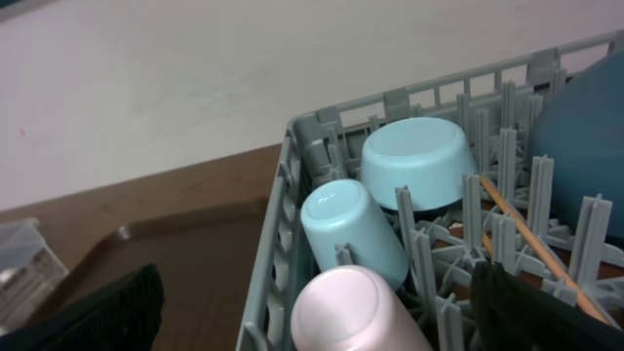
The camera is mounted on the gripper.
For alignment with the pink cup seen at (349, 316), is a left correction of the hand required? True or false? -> false
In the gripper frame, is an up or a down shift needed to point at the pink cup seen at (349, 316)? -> down
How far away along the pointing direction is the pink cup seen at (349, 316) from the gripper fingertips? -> 4.0 cm
